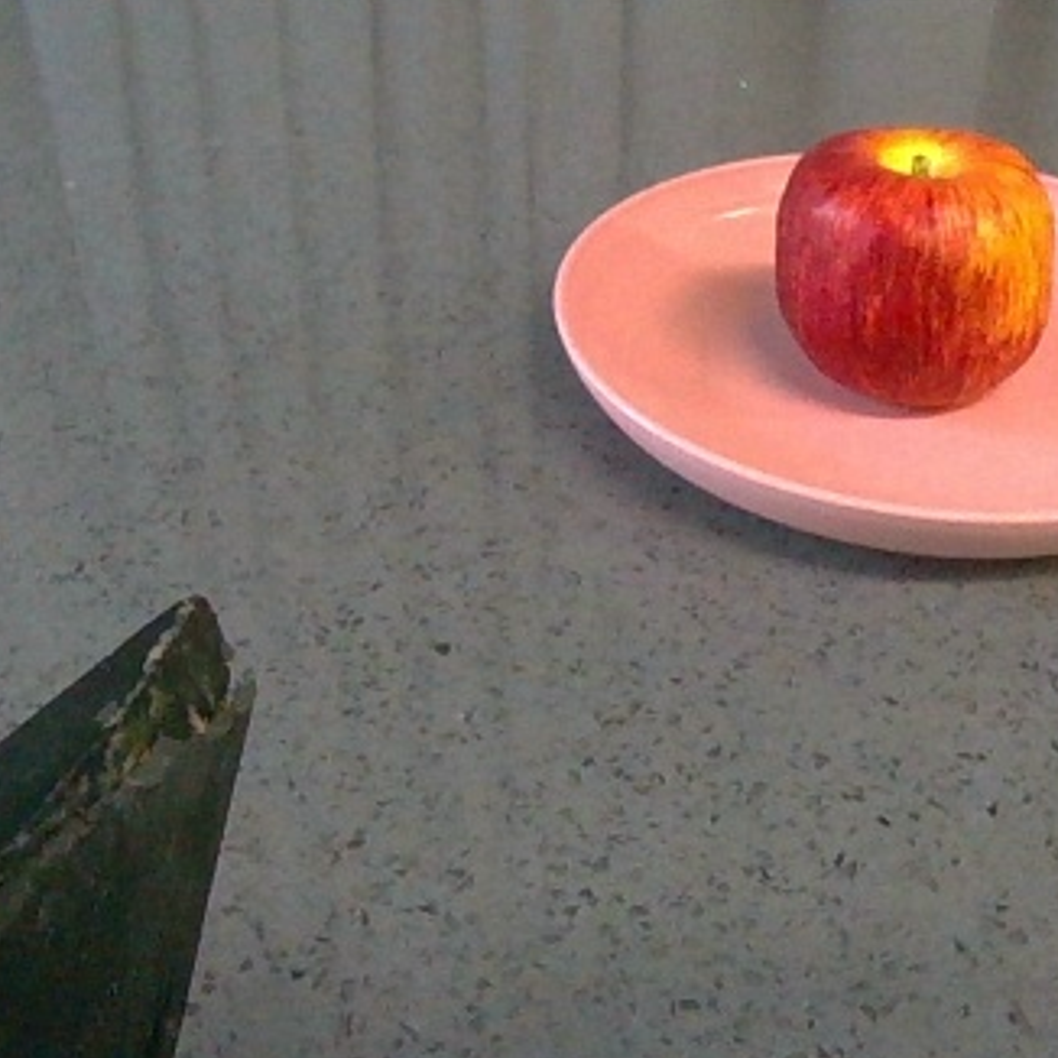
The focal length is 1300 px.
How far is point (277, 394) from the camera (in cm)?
34.8
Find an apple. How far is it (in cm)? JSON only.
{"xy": [916, 264], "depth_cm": 29.5}
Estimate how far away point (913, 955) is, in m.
0.203
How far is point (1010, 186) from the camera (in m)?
0.304
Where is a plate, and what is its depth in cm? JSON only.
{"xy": [699, 361], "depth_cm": 35.2}
